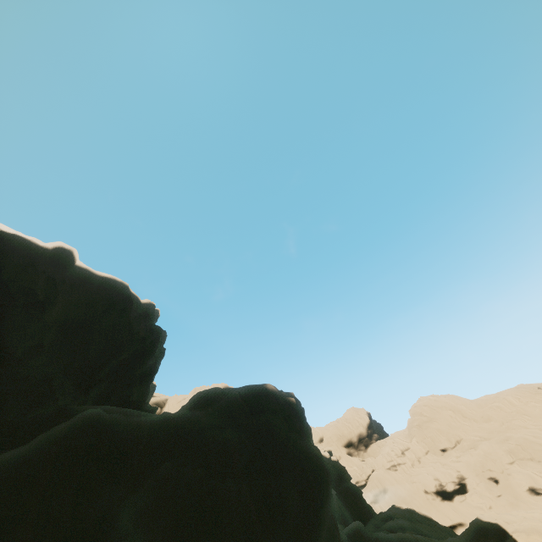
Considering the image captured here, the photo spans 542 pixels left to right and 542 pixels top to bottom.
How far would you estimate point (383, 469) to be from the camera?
188 feet

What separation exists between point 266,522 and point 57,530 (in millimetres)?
10709

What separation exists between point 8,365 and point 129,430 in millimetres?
10741

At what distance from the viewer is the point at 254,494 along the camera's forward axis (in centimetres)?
1425

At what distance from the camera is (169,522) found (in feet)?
41.0

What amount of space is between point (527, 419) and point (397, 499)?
2761cm

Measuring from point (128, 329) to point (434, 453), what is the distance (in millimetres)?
63912

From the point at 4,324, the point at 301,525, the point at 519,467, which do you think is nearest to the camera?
the point at 301,525

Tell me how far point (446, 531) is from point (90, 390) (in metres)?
39.9

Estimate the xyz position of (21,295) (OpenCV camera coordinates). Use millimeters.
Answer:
(-21958, 2125, 23859)

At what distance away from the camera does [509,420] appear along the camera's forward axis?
50062 millimetres

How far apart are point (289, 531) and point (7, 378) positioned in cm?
2160

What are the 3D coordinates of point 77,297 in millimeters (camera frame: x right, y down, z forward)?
(-21467, 2959, 30062)

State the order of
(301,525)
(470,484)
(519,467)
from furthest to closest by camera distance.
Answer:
1. (470,484)
2. (519,467)
3. (301,525)

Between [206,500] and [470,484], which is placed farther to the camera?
[470,484]

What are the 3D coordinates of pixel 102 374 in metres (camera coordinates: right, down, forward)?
(-17.37, 10.72, 28.00)

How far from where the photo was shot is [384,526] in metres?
27.9

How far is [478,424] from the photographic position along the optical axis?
54750mm

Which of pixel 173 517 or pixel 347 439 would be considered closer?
pixel 173 517

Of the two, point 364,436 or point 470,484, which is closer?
point 470,484

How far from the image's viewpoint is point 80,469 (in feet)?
51.3

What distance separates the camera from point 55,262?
28.8 meters

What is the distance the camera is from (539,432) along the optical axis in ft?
146
